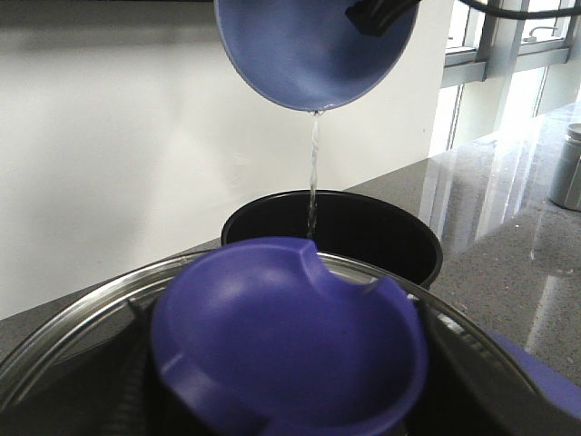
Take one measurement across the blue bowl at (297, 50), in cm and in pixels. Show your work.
True size ≈ 13.1 cm
Opposite edges: (228, 55), (399, 55)
Apparent size = 399 - 228 = 171 px
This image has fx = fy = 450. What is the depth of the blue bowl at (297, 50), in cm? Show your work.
Distance from the camera = focal length × true size / apparent size = 450 × 13.1 / 171 = 34.5 cm
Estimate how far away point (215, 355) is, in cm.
9.2
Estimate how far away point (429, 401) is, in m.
0.09
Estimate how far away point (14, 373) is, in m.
0.14
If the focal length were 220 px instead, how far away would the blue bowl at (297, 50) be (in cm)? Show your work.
Distance from the camera = focal length × true size / apparent size = 220 × 13.1 / 171 = 16.9 cm
